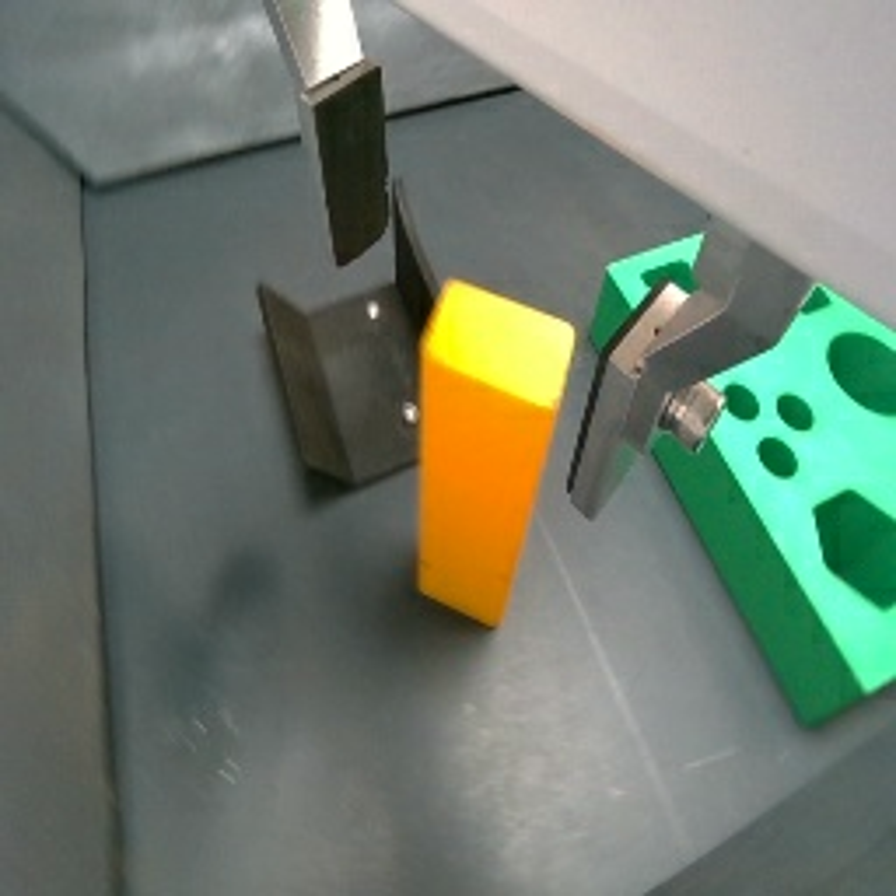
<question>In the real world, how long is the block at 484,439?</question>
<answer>I'd guess 14.6 cm.</answer>
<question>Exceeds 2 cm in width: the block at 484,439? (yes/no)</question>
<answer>Yes</answer>
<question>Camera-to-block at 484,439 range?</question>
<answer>About 20.7 cm.</answer>
